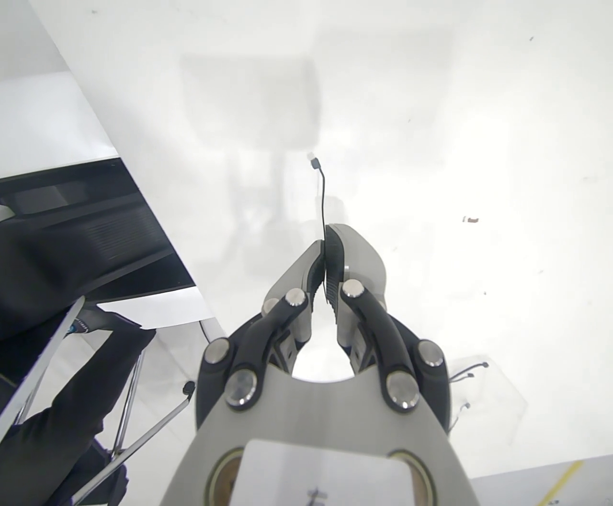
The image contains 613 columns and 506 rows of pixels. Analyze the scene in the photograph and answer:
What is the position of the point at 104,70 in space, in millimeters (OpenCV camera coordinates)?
(-106, -80, 102)

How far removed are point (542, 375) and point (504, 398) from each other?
0.052 meters

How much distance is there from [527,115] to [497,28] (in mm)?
50

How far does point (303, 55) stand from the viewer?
0.107 metres

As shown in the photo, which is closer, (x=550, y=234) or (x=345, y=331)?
(x=345, y=331)

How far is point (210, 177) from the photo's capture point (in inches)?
5.07

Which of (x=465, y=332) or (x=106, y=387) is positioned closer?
(x=465, y=332)

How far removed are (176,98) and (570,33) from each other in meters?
0.209

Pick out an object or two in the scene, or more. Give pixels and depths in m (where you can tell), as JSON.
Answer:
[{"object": "white table", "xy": [431, 119], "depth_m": 0.124}, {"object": "thin black zip tie", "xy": [315, 164]}, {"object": "clear shallow box", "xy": [493, 397]}]

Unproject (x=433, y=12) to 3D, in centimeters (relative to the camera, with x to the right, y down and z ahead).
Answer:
(5.3, -10.9, 10.4)

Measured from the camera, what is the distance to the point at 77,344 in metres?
1.014

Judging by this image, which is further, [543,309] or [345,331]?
[543,309]

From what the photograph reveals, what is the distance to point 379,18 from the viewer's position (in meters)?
0.103

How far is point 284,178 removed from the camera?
133 millimetres

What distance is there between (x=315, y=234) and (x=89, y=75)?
140 mm

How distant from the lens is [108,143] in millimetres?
376

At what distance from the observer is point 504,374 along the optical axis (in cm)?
24.3

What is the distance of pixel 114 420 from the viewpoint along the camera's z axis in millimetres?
1090
